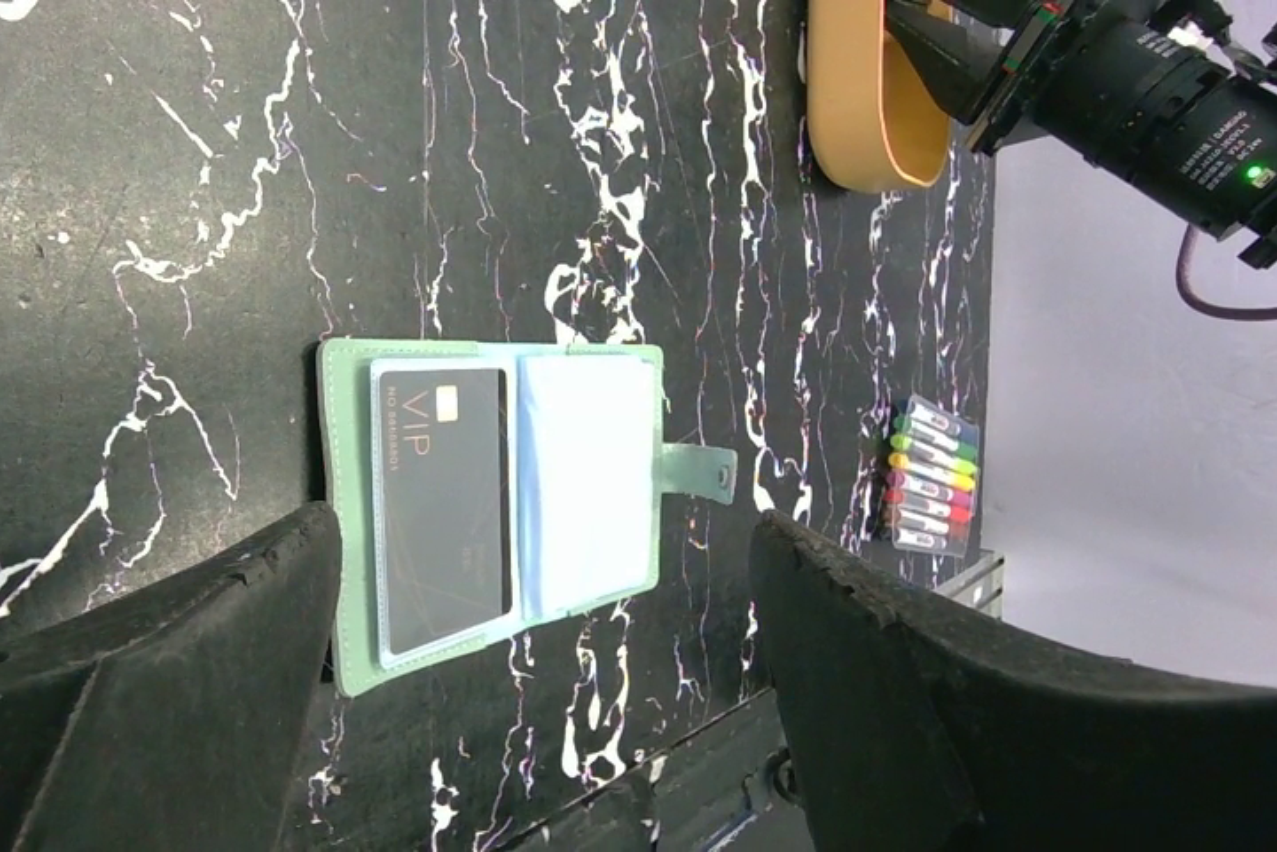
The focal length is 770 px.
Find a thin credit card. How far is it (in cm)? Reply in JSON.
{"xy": [444, 407], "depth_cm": 24.2}
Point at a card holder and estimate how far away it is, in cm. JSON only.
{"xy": [596, 465], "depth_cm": 29.7}
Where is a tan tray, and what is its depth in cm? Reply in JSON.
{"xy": [878, 125], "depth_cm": 37.8}
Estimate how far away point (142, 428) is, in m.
0.188
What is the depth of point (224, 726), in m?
0.098
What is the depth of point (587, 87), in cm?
29.2
